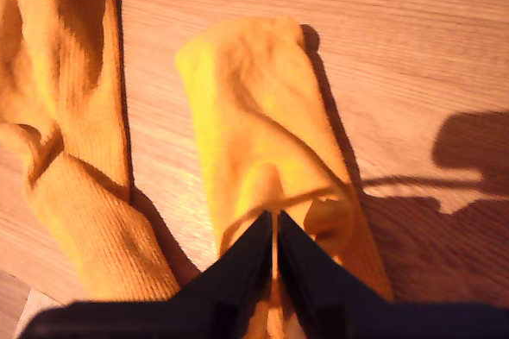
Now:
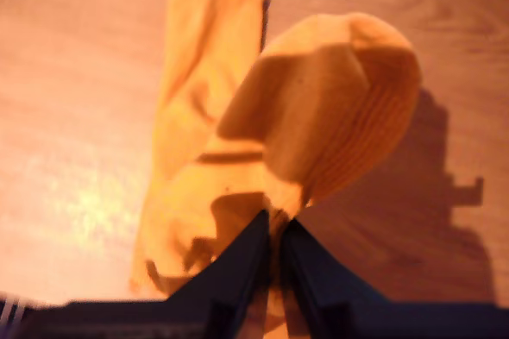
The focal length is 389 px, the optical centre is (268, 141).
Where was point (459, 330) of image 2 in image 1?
on the gripper
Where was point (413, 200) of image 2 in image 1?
out of view
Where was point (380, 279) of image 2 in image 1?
out of view
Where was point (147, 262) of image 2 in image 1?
hidden
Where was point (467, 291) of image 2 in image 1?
out of view
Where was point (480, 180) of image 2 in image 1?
out of view
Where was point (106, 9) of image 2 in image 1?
out of view
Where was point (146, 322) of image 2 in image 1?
on the gripper
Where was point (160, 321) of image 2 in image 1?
on the gripper
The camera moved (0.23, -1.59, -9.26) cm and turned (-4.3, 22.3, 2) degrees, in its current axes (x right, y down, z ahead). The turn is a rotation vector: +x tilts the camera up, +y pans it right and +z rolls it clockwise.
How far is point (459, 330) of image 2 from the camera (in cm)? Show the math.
Match in image 1: it moves with the camera, so can't triangulate
Depth by eye ≈ 5.2 cm
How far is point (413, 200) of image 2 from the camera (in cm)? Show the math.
Match in image 1: out of view, so can't triangulate
Depth by eye ≈ 30.1 cm
